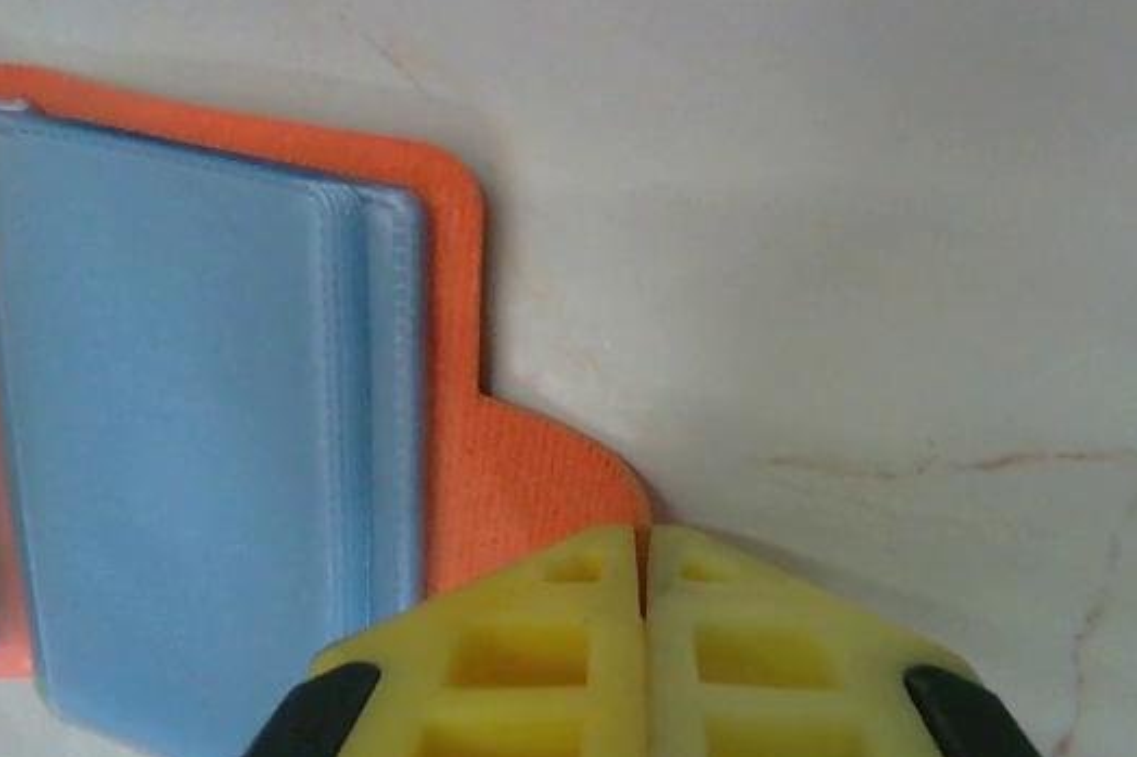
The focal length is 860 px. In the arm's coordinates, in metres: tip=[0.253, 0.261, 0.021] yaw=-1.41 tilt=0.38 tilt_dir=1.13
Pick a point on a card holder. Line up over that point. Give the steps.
Card holder: at (205, 315)
Spot straight below the gripper: (666, 531)
Error right in the image ≈ -0.057 m
Error up in the image ≈ 0.023 m
Image right, in the arm's axes = (cos(yaw), sin(yaw)) = (cos(-1.41), sin(-1.41)) = (0.160, -0.987)
Image up, in the arm's axes = (-sin(yaw), cos(yaw)) = (0.987, 0.160)
Move = error right × image right + error up × image up = -0.057 × (0.160, -0.987) + 0.023 × (0.987, 0.160) = (0.014, 0.060) m
New position = tip + move = (0.253, 0.261) + (0.014, 0.060) = (0.267, 0.321) m
Distance to move = √(0.014² + 0.060²) = 0.062 m
Lined up before moving (within 0.02 m)? 0.062 ≥ 0.02, so no
